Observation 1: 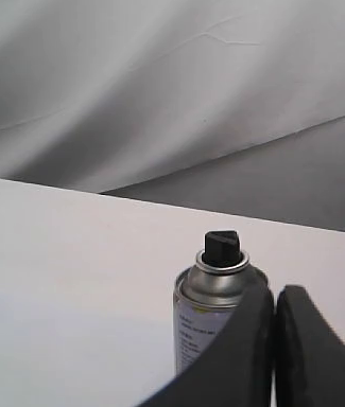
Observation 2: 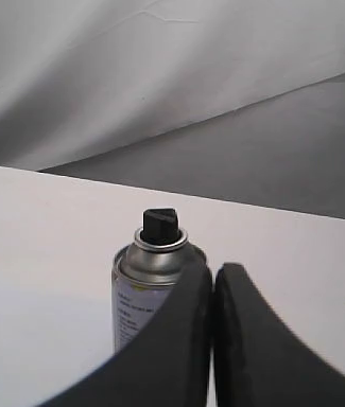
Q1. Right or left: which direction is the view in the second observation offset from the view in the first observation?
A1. Right.

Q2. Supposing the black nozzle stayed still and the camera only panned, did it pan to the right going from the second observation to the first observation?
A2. No.

